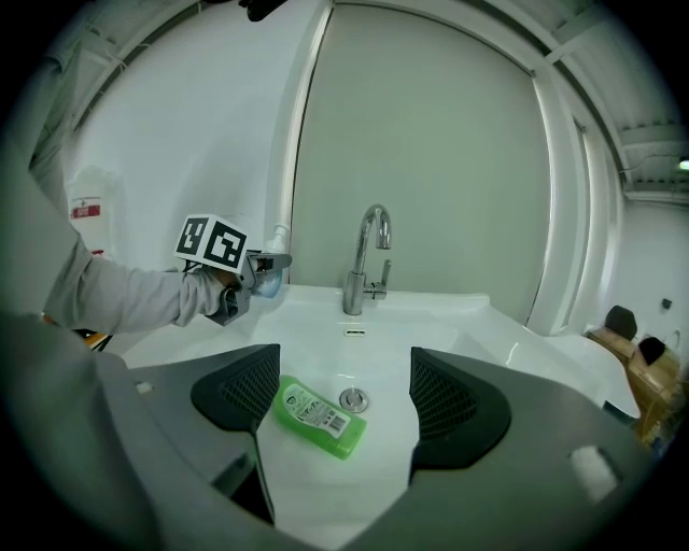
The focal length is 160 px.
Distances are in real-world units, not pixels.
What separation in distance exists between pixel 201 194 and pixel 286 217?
286 millimetres

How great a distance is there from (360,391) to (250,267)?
13.77 inches

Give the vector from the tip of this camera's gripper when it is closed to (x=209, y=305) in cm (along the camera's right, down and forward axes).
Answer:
(-20.1, 0.2, 9.5)

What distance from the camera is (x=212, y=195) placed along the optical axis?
0.38 meters

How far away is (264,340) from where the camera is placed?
34.4 centimetres

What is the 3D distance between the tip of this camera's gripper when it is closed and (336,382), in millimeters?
319

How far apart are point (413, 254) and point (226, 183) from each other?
657 millimetres

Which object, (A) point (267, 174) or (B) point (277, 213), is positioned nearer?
(A) point (267, 174)

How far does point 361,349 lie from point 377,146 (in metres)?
0.64

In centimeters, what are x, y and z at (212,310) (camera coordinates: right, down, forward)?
(-21.0, 6.6, 20.9)

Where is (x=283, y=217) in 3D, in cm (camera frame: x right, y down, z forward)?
(-20.0, -16.2, 48.8)

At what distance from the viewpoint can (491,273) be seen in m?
0.61

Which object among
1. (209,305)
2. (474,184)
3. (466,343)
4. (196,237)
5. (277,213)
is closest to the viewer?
(196,237)

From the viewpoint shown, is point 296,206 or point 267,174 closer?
point 267,174

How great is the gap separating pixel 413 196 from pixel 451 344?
49.5 centimetres

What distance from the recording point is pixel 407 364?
370mm

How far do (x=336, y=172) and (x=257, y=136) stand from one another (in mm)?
270

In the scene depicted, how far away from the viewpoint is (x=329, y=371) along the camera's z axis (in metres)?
0.35

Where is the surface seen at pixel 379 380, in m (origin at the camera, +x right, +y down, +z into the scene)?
(0.082, 0.277, 0.353)

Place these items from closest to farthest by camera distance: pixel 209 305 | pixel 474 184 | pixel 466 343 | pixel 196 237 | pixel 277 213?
pixel 196 237 < pixel 209 305 < pixel 466 343 < pixel 277 213 < pixel 474 184

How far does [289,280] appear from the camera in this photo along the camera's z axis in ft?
1.90

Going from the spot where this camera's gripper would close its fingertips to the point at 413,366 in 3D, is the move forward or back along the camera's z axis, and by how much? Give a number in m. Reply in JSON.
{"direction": "back", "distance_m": 0.028}

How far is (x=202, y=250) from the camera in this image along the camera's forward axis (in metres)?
0.16

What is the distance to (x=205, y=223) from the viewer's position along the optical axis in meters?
0.16

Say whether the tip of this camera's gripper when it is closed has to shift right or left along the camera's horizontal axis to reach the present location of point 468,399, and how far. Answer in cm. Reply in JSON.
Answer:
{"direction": "right", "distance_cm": 4.9}

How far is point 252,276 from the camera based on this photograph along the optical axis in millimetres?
236
